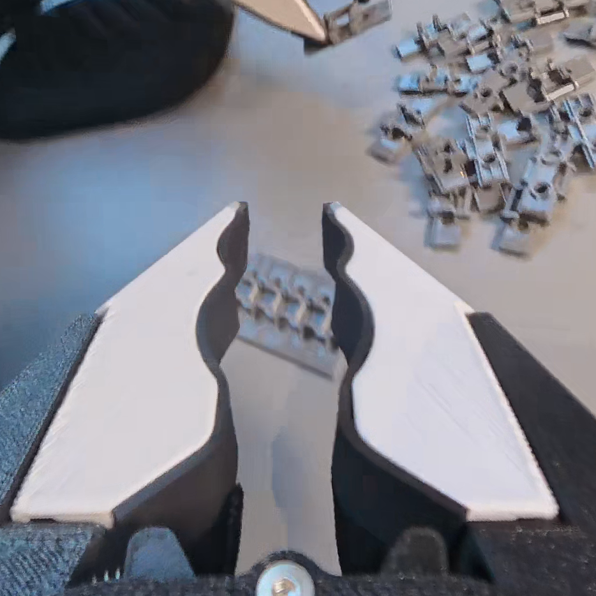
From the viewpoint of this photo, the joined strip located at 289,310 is 21.8 cm away.
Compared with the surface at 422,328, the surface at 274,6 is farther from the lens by 9.7 cm.
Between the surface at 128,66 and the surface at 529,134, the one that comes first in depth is the surface at 529,134.
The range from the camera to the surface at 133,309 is 9.5 cm.
